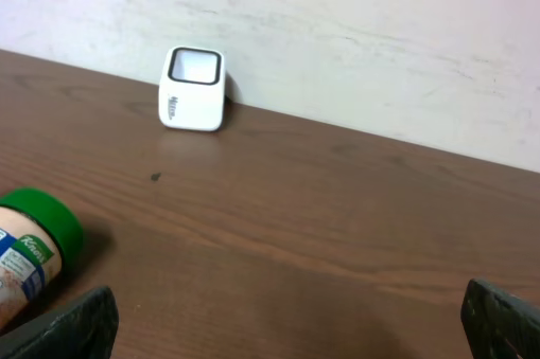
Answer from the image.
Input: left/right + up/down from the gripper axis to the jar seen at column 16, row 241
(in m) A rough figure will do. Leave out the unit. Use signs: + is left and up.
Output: (+0.17, -0.05)
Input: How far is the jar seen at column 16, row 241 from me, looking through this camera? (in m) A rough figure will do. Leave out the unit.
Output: 0.21
